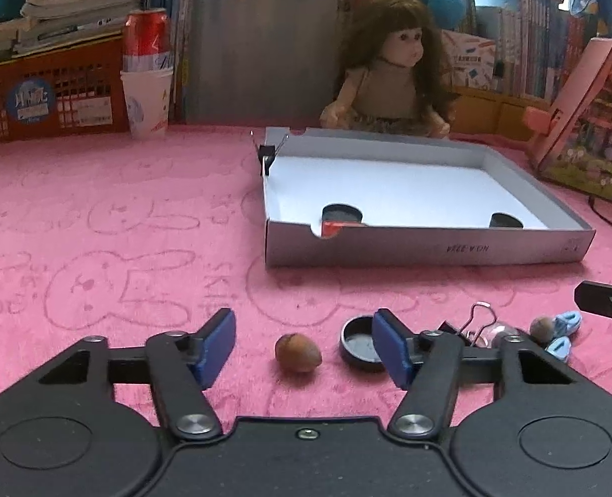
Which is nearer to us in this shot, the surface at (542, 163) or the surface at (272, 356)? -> The surface at (272, 356)
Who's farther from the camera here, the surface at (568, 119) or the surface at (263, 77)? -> The surface at (263, 77)
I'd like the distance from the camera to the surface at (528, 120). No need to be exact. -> 481 millimeters
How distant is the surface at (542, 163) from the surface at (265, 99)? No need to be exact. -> 437 millimeters
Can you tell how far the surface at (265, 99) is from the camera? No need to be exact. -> 543 millimeters
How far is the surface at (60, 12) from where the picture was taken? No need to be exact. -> 379 millimeters
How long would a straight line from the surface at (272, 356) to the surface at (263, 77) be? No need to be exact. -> 468 millimeters
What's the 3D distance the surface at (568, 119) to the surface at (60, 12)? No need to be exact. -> 770 millimeters
